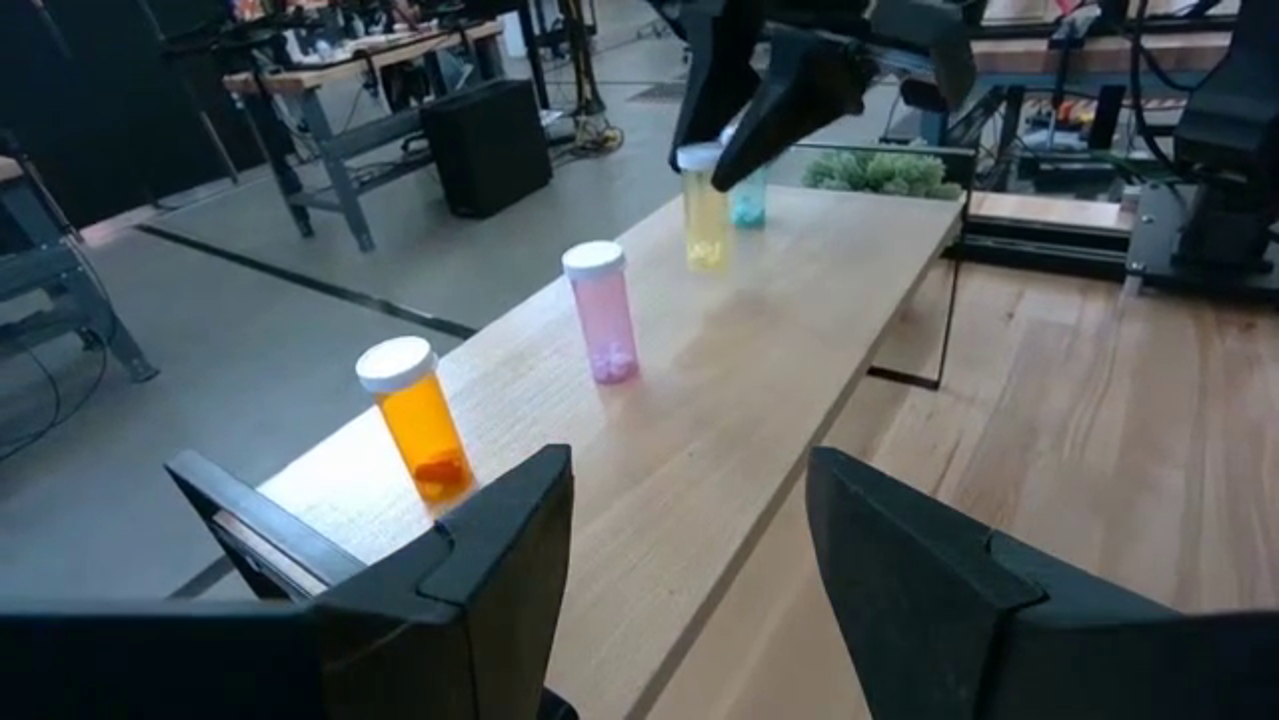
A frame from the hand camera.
[INFO] point-to-point distance the pink bottle located at 592,259–the orange medicine bottle located at 396,363 (inches): 4
[INFO] the orange medicine bottle located at 396,363 observed depth (inches): 9
[INFO] the pink bottle located at 592,259 range from camera (inches): 11
